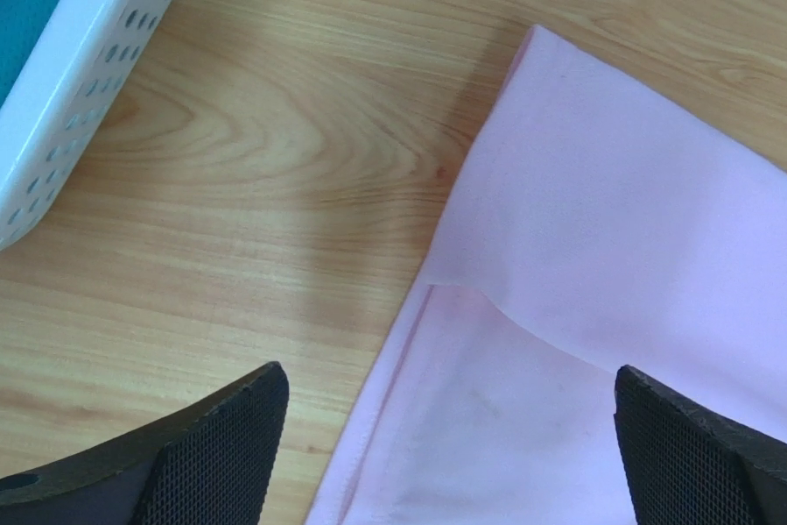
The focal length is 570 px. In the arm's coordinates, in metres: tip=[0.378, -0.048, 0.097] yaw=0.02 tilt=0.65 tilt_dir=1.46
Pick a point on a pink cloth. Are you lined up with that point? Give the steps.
Pink cloth: pixel (637, 250)
Spot straight below the gripper: (429, 304)
Offset right in the picture ≈ 0.086 m
Offset up in the picture ≈ 0.022 m
Picture right, in the arm's axes = (cos(yaw), sin(yaw)) = (cos(0.02), sin(0.02)) = (1.000, 0.020)
Picture up, in the arm's axes = (-sin(yaw), cos(yaw)) = (-0.020, 1.000)
Move = offset right · picture right + offset up · picture up = 0.086 · (1.000, 0.020) + 0.022 · (-0.020, 1.000) = (0.086, 0.024) m
New position = tip + move = (0.378, -0.048) + (0.086, 0.024) = (0.464, -0.024) m
Length of the move = √(0.086² + 0.024²) = 0.089 m
Lined up (within 0.02 m)? 0.089 ≥ 0.02, so no
